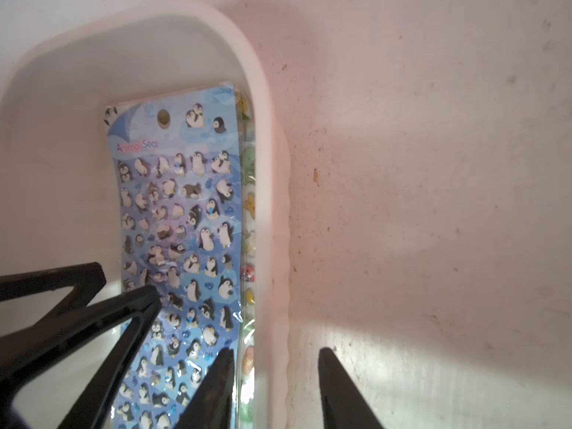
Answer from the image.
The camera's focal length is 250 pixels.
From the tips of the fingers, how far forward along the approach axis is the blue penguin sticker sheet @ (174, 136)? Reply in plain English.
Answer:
Approx. 0.095 m.
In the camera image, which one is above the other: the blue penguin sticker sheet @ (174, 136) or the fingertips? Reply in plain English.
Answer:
In the camera image, the blue penguin sticker sheet @ (174, 136) is above the fingertips.
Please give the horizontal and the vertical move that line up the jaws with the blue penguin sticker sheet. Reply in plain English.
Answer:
The move is 0.064 m to the left and 0.063 m up.
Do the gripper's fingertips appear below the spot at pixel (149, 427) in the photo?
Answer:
No.
